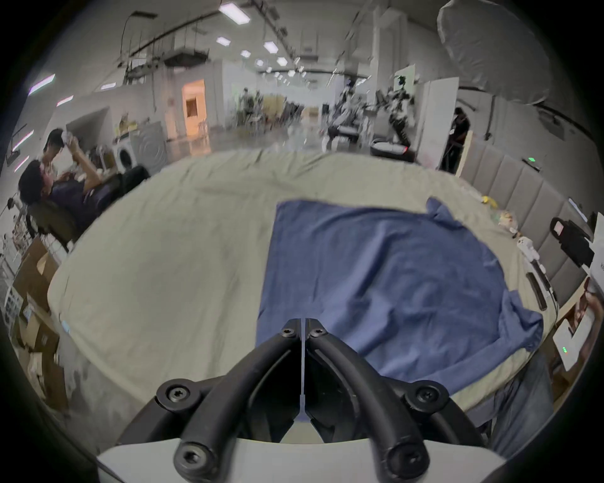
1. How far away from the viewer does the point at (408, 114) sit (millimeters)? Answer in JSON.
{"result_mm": 1855}
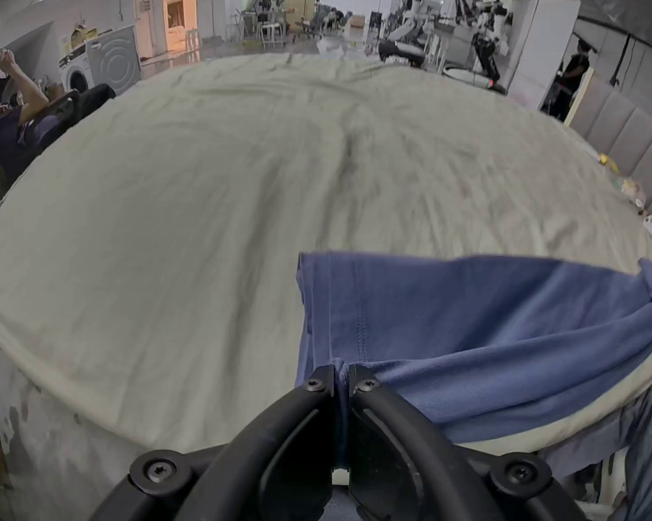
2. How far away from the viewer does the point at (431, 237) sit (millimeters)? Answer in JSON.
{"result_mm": 216}
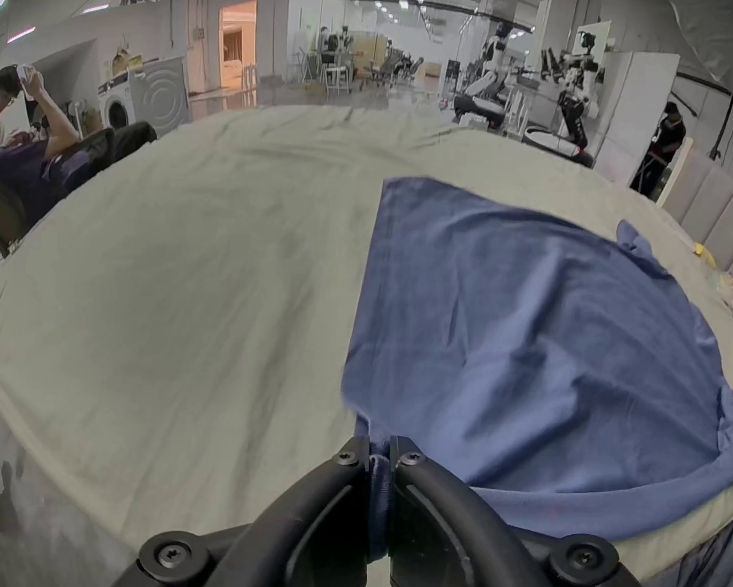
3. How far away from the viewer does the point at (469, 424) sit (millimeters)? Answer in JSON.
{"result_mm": 167}
